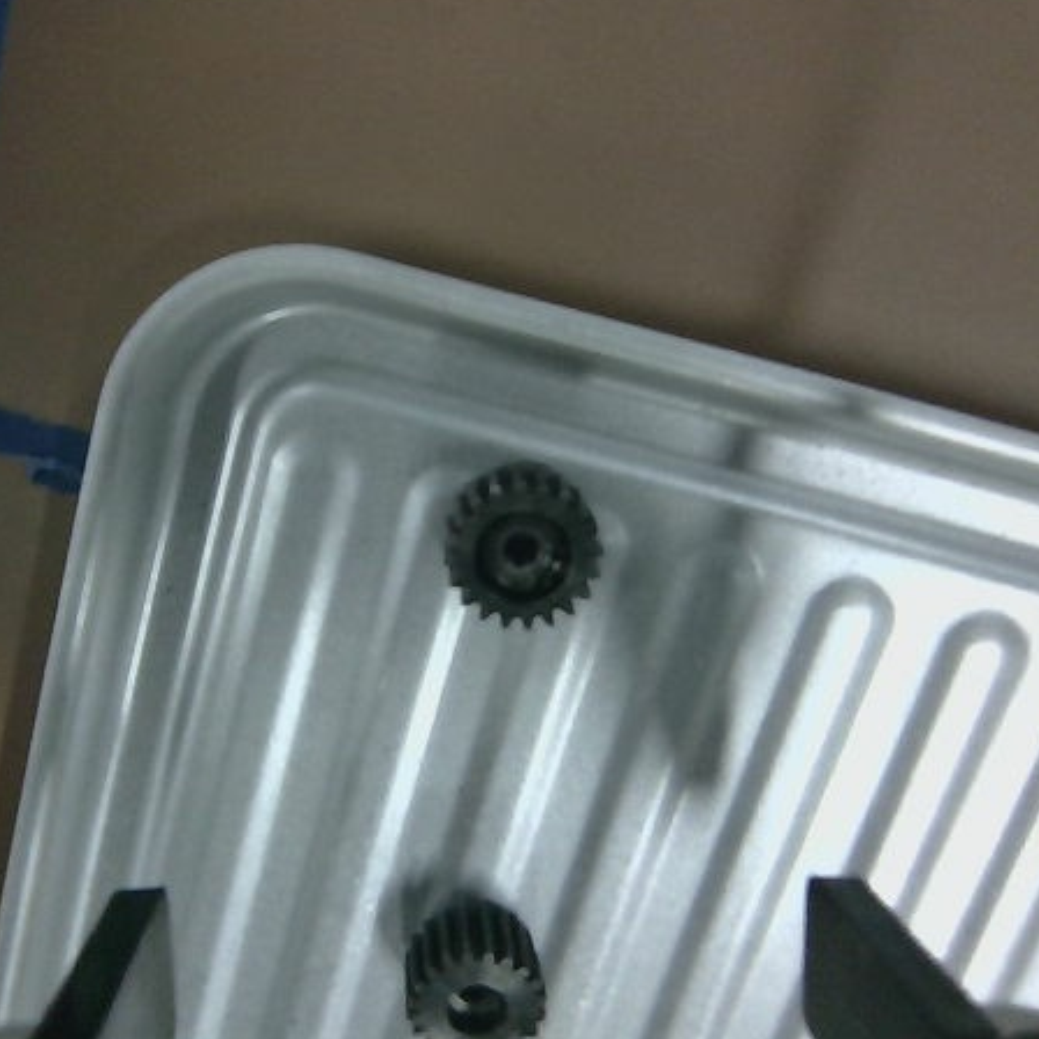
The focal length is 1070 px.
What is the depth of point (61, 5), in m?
0.143
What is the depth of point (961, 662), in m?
0.152
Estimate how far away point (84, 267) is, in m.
0.150
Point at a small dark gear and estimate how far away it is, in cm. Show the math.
Pixel: (522, 550)
Opposite edges: (451, 581), (590, 512)
Size in the image = √((590 − 451)² + (581 − 512)²) = 155 px
True size ≈ 2.1 cm
Distance from the camera = focal length × true size ÷ size in the image = 1070 × 2.1 ÷ 155 = 14.5 cm
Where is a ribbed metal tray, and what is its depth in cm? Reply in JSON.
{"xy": [847, 655], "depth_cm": 15.3}
